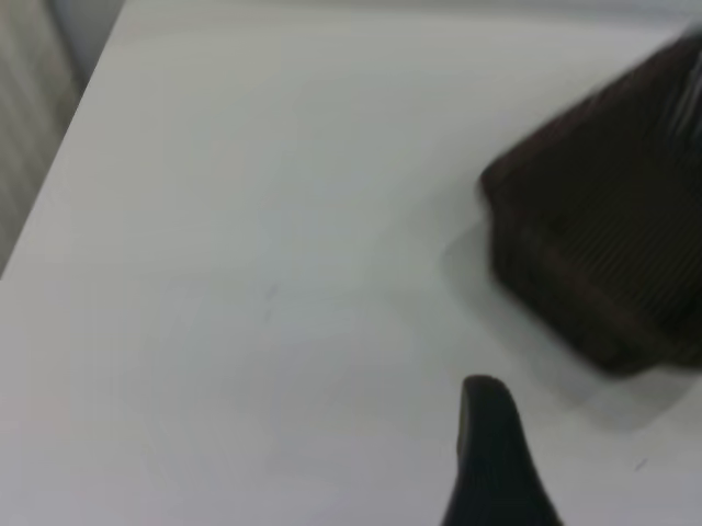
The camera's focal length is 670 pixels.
Q1. Guess how far the black basket at pixel (615, 242) is from the lens. Reply in plain English.
A1. Looks like 55.3 cm.

Q2. Distance from camera: which is greater, point (508, 362) or point (332, 182)? Reply in plain English.
A2. point (332, 182)

Q3. In this picture, how far from the camera is point (228, 195)? Reply in plain English.
A3. About 58.7 cm.

Q4. Quick one: depth of point (475, 83)? Reply in plain English.
A4. About 67.6 cm.

